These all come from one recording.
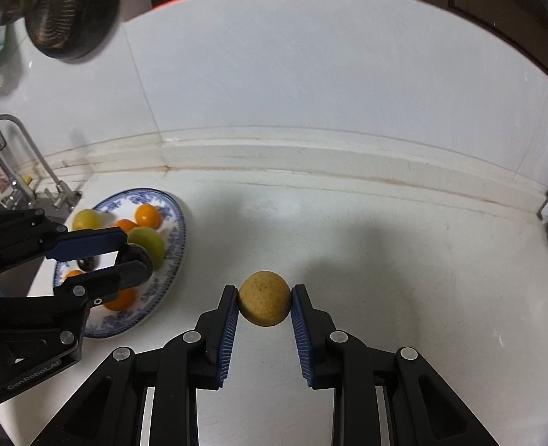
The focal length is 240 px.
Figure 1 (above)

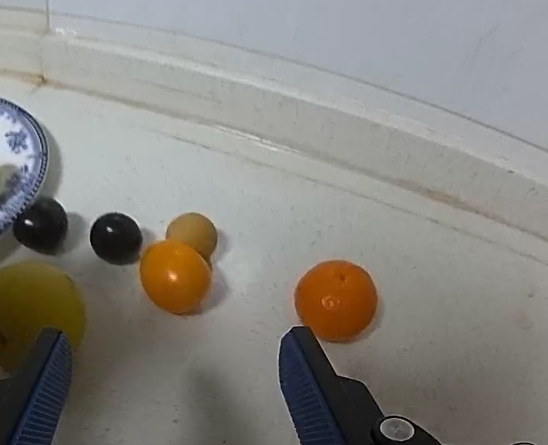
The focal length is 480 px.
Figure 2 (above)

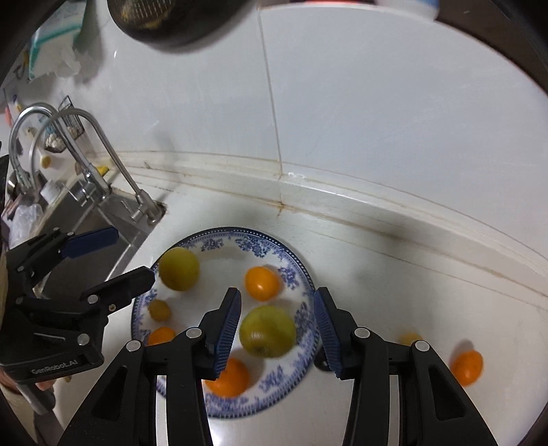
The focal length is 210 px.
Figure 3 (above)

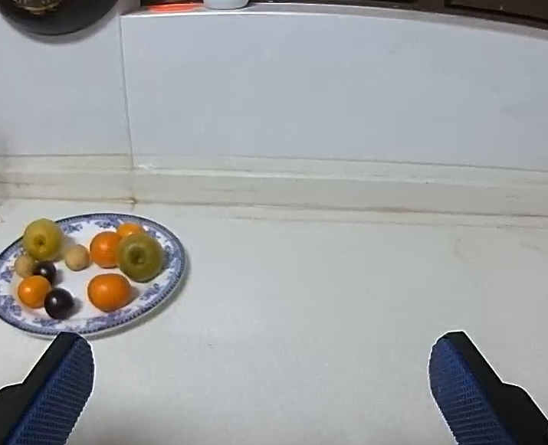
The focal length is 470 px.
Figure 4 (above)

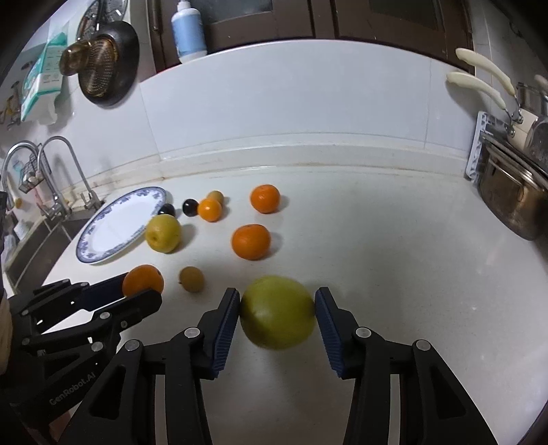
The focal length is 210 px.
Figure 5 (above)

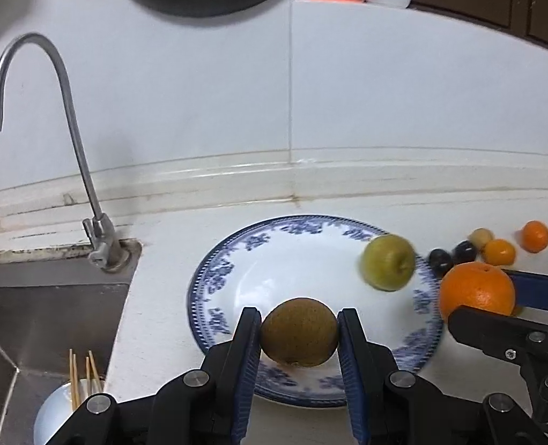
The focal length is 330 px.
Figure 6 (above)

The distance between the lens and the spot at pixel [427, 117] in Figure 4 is 56.5 centimetres.
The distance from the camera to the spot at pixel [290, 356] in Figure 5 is 14.7 centimetres.
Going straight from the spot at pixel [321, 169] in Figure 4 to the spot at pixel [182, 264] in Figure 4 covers 22.8 centimetres.
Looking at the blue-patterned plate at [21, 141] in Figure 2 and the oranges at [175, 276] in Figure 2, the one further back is the blue-patterned plate.
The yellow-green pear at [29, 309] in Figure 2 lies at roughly 16.6 centimetres from the camera.
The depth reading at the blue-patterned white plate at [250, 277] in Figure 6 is 29.9 centimetres.
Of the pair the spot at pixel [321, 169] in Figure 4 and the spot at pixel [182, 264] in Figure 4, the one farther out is the spot at pixel [321, 169] in Figure 4.
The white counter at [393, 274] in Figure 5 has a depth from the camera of 19.2 centimetres.
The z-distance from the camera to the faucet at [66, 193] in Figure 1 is 32.7 centimetres.
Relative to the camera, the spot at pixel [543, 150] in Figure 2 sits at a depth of 31.7 centimetres.
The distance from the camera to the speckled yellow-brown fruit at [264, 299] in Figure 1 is 10.7 centimetres.
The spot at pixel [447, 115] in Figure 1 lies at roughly 21.9 centimetres from the camera.
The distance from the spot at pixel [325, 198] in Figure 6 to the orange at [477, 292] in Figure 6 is 30.4 centimetres.
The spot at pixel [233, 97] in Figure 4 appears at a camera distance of 56.6 centimetres.
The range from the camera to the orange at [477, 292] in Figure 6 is 12.9 centimetres.
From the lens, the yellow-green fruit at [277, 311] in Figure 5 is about 10.8 centimetres away.
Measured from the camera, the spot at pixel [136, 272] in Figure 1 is 12.9 centimetres away.
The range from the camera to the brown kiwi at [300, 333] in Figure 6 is 10.6 centimetres.
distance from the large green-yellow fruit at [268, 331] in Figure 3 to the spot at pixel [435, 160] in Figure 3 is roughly 21.8 centimetres
